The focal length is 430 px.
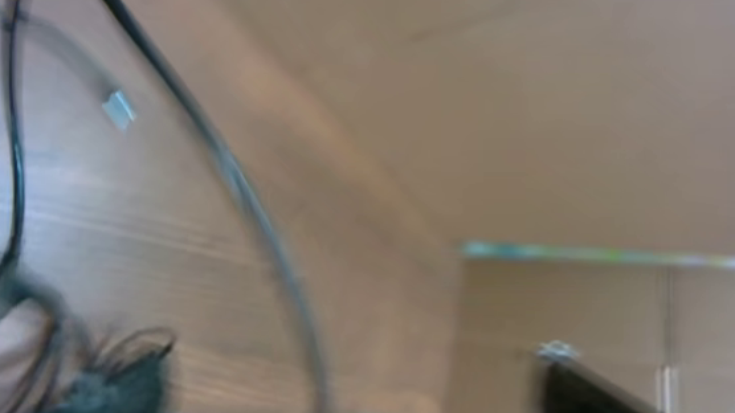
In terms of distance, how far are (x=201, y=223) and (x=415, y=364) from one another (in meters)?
0.600

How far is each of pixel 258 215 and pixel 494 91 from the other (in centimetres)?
33.8

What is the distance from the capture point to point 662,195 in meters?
0.707

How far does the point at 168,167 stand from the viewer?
0.427 metres

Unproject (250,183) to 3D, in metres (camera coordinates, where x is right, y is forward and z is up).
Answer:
(-0.141, 0.520, 0.028)

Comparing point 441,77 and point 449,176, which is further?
point 449,176

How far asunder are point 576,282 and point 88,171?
39.06 inches

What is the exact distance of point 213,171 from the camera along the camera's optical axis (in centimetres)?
47.4

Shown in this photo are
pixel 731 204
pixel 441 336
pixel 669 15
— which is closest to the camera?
pixel 669 15

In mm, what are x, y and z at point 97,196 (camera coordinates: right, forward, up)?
(-235, 367, 9)

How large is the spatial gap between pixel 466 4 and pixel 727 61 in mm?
271

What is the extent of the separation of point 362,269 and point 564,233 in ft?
1.588

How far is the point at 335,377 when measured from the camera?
0.654 meters

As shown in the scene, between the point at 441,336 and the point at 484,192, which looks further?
the point at 441,336

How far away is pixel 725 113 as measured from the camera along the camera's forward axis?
51.2cm

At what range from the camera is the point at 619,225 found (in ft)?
2.769

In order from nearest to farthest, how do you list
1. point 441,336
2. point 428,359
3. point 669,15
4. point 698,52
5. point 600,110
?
1. point 669,15
2. point 698,52
3. point 600,110
4. point 428,359
5. point 441,336

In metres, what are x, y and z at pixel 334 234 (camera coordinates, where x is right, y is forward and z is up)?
(-0.051, 0.660, -0.044)

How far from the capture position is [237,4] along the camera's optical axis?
500 mm

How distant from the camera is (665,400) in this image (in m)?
0.830

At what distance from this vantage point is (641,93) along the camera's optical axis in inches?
20.14

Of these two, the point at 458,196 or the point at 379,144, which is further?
the point at 458,196

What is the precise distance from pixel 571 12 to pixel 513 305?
0.775 m
